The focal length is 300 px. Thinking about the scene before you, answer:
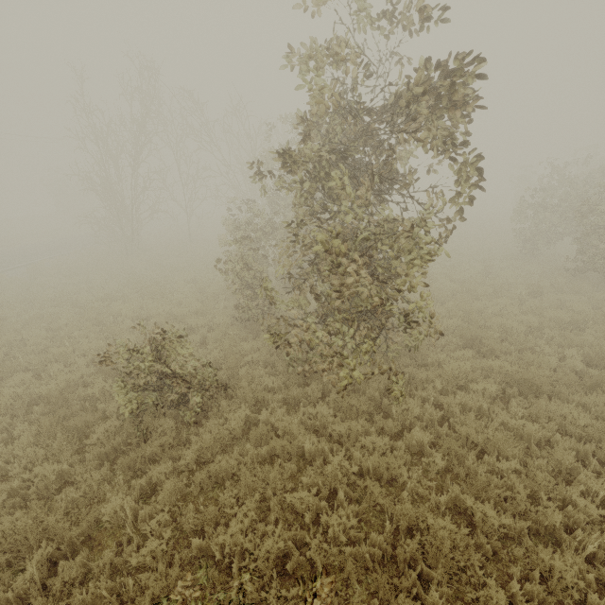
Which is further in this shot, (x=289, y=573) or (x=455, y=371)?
(x=455, y=371)

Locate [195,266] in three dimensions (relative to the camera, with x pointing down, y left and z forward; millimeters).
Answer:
(-2297, 6772, 19094)

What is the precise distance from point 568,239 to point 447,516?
26.4m

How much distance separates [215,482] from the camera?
5.46 meters

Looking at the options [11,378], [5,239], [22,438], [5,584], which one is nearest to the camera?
[5,584]

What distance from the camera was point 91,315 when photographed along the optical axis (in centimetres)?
1149

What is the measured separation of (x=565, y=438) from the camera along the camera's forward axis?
19.5ft

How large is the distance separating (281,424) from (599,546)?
16.7ft

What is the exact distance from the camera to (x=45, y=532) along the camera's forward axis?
434cm

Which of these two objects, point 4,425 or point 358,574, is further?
point 4,425

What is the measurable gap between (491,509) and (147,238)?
30.3 m

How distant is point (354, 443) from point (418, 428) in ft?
4.52

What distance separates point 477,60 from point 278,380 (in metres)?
6.84

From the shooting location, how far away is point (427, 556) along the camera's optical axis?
13.3 ft

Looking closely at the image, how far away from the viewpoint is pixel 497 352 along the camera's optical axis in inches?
324

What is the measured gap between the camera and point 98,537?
184 inches

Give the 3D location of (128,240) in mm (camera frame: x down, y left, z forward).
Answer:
(-4490, 12648, 21938)

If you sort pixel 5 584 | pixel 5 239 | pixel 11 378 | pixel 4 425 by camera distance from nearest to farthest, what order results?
pixel 5 584
pixel 4 425
pixel 11 378
pixel 5 239

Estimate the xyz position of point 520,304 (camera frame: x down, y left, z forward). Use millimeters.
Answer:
(97, -8953, 12430)

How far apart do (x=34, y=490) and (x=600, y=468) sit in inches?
389

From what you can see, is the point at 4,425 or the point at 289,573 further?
the point at 4,425

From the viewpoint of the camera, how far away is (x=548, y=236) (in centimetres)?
1705

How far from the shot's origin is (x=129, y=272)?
56.4ft
